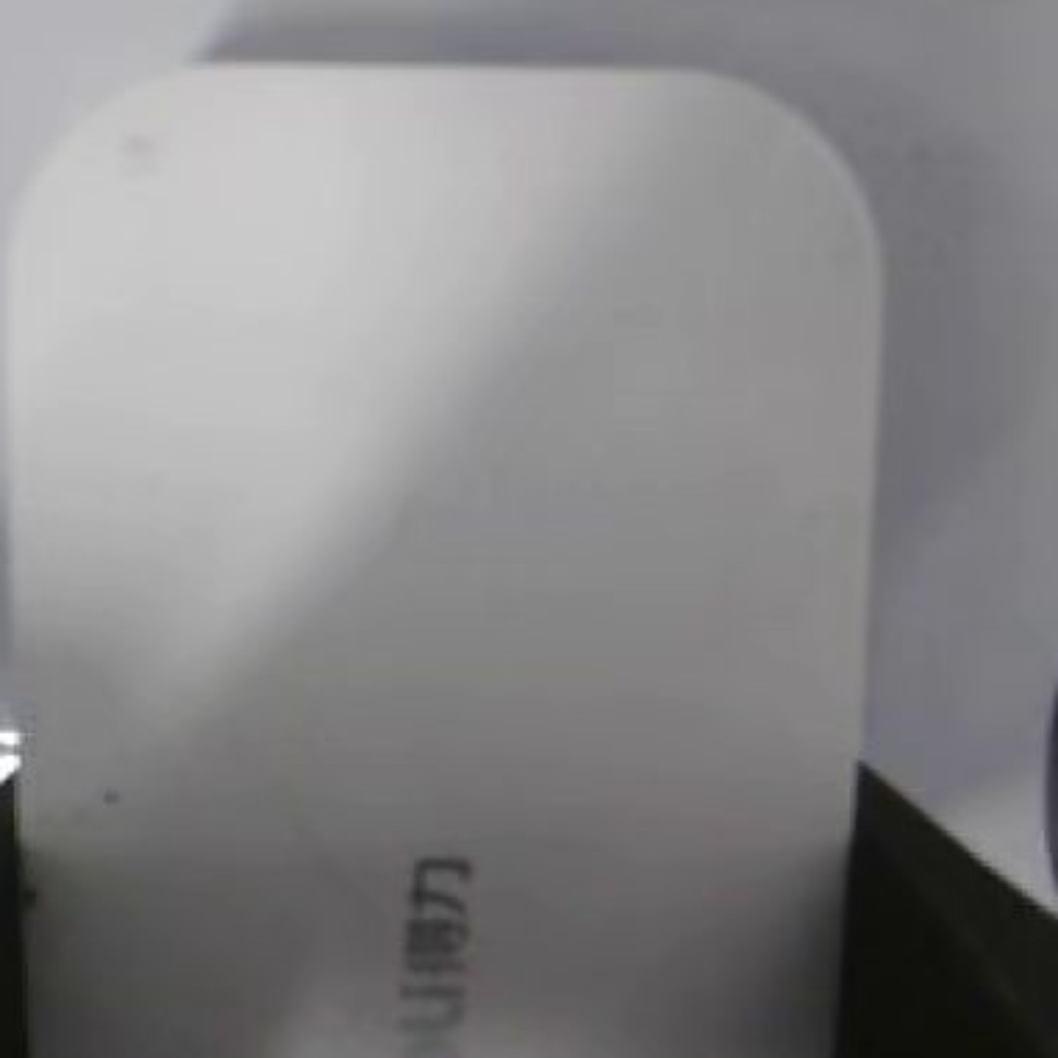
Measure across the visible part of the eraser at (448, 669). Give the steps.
Physical size ~ 6.2 cm
Edges: (15, 669), (865, 669)
Apparent size = 865 - 15 = 850 px
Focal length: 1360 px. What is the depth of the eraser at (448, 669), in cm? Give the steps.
Distance = focal length * physical size / apparent size = 1360 * 6.2 / 850 = 9.9 cm
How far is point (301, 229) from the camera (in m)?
0.095
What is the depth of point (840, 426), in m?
0.098
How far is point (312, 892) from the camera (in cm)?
10.1
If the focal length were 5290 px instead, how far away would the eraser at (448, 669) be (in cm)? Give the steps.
Distance = focal length * physical size / apparent size = 5290 * 6.2 / 850 = 38.6 cm
